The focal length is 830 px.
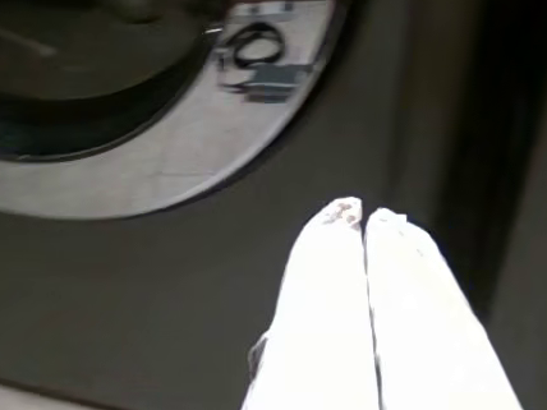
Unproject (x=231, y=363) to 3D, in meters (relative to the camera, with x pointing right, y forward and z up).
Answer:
(-0.038, 0.779, -0.147)

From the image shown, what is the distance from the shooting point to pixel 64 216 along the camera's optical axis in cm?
66.7

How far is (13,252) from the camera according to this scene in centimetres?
75.6

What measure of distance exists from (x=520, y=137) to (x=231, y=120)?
7.79 inches

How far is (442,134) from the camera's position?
1.922 feet

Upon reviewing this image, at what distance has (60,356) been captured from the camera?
2.769 ft

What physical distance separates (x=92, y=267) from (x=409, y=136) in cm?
31.1

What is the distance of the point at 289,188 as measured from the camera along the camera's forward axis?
0.628 m

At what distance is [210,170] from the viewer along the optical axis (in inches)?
23.61

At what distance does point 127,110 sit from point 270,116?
0.108m

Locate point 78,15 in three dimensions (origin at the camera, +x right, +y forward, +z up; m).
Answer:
(-0.128, 0.575, 0.124)

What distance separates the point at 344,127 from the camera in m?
0.583

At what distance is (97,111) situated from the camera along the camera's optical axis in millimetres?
615

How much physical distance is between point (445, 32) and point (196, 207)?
23.6cm

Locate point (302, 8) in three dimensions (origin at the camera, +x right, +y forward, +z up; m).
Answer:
(0.017, 0.508, 0.115)

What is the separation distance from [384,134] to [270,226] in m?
0.126

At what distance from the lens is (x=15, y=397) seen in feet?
3.004
